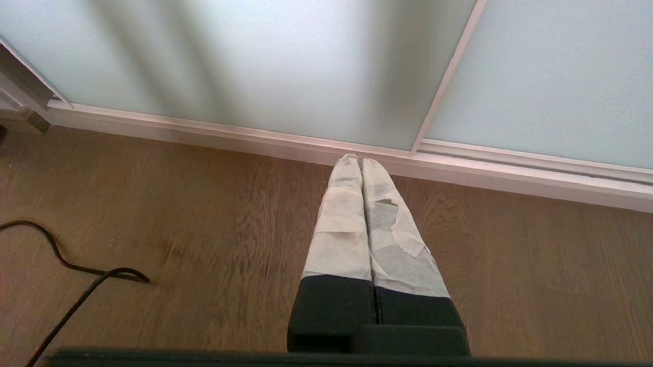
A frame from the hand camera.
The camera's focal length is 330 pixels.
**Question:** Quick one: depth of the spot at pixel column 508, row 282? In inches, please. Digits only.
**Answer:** 26.3

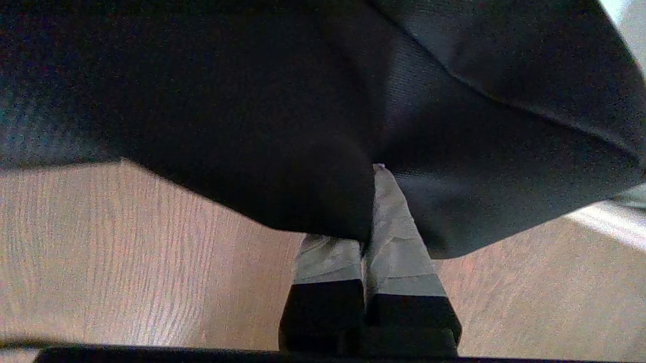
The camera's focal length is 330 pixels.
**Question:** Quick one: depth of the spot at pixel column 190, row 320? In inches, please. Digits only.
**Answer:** 15.6

